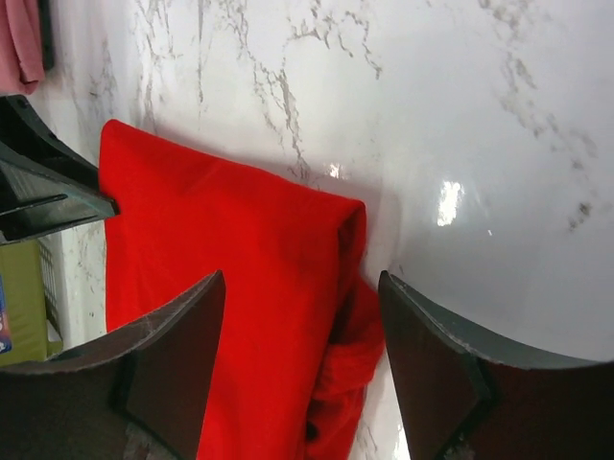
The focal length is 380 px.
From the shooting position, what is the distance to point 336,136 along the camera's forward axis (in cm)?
16.4

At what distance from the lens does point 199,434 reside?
0.376 ft

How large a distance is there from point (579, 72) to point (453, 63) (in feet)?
0.121

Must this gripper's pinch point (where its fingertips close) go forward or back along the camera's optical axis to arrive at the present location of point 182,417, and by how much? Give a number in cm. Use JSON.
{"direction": "back", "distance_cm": 4.9}

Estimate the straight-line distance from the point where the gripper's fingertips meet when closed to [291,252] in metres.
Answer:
0.016

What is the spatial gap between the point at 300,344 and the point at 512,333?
80 millimetres

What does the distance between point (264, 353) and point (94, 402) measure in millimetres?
125

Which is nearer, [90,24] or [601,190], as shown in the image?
[601,190]

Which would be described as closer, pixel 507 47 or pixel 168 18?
pixel 507 47

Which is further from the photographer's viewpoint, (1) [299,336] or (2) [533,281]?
(1) [299,336]

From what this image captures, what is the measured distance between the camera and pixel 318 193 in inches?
6.42

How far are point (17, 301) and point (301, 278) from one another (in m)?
0.547

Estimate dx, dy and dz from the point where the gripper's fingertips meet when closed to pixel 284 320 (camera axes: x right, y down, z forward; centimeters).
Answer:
(-0.7, 1.9, 1.6)

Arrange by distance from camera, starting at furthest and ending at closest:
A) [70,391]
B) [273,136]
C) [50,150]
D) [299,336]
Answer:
[50,150] > [273,136] > [299,336] > [70,391]

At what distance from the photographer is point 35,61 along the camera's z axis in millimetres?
391

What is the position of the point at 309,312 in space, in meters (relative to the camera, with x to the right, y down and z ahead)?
(0.002, 0.034, 0.154)

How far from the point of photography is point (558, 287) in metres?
0.113

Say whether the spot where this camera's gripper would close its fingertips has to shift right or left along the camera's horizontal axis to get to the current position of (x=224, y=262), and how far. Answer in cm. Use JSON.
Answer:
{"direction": "left", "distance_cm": 4.0}

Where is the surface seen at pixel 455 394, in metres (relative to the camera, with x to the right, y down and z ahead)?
(0.031, 0.033, 0.076)

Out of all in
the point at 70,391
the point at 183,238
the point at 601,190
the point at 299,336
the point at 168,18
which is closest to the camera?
the point at 70,391

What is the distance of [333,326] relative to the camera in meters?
0.158

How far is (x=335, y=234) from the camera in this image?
14.7 cm

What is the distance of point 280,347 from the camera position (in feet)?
0.553

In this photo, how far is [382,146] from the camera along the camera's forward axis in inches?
5.86

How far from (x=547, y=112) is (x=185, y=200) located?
17.3 cm

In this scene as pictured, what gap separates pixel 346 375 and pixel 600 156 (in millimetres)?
115

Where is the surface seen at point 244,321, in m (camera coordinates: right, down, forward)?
(-0.031, 0.046, 0.189)
